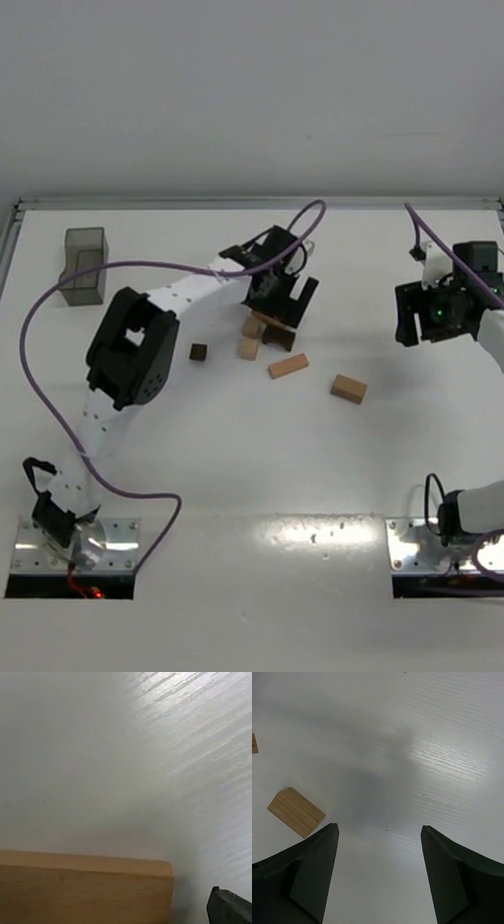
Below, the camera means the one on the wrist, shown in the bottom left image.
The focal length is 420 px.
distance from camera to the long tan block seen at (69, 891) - 148 millimetres
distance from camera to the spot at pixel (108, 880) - 148 millimetres
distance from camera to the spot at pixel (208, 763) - 153 millimetres
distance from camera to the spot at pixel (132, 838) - 157 millimetres
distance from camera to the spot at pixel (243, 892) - 165 millimetres
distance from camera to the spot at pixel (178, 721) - 149 millimetres
